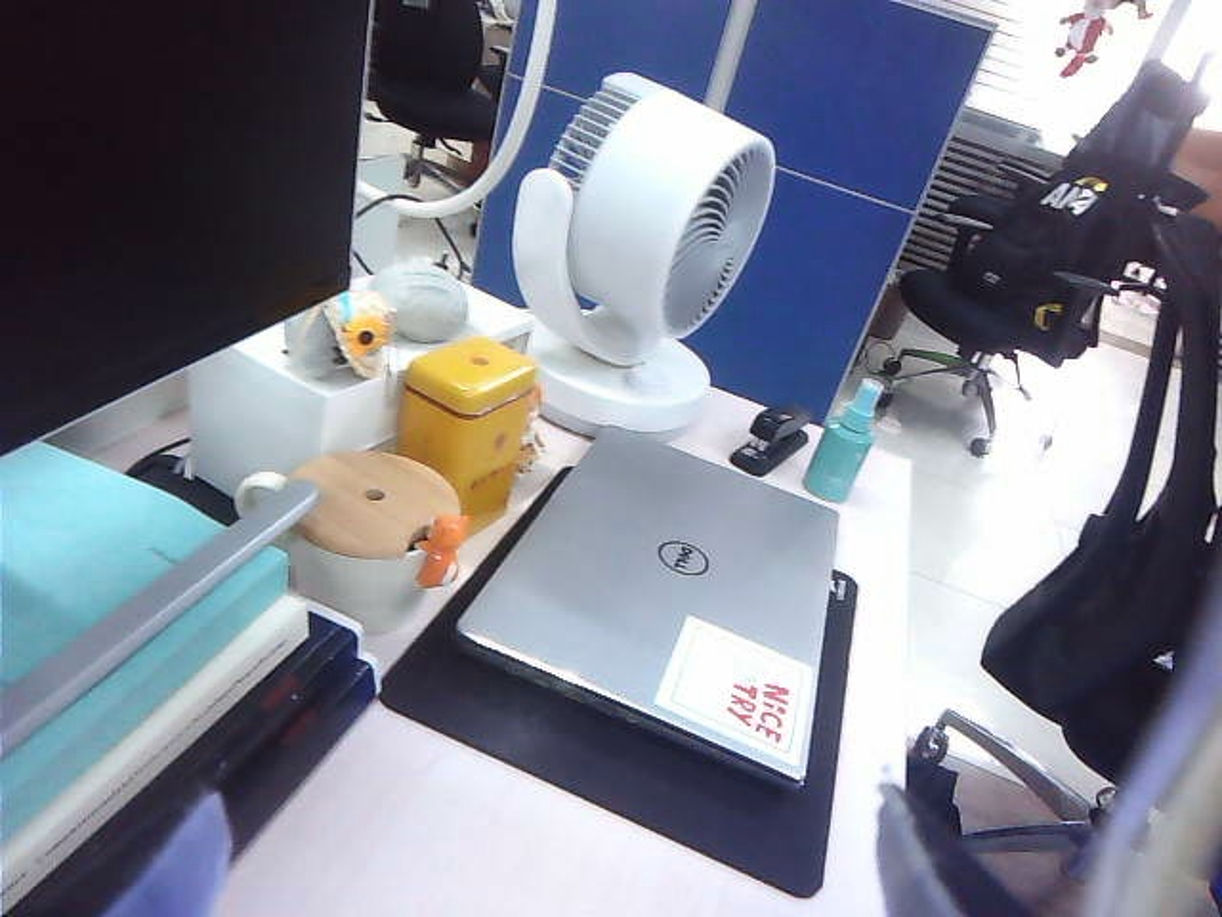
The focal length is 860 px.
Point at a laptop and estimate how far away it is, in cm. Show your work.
Position in the image: (659, 597)
Edges: (524, 533), (820, 651)
Size in pixels = sqrt((820 - 524)^2 + (651 - 533)^2) = 319 px
Real size ≈ 22.4 cm
Distance from the camera = focal length * real size / size in pixels = 860 * 22.4 / 319 = 60.4 cm
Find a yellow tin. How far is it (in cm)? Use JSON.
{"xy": [464, 415], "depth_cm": 56.6}
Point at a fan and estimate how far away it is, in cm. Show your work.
Position in the image: (638, 224)
Edges: (568, 427), (677, 93)
Size in pixels = sqrt((677 - 568)^2 + (427 - 93)^2) = 351 px
Real size ≈ 30.7 cm
Distance from the camera = focal length * real size / size in pixels = 860 * 30.7 / 351 = 75.2 cm
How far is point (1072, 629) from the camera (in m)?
1.159
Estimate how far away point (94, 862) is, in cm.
33.9
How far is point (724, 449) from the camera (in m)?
0.857
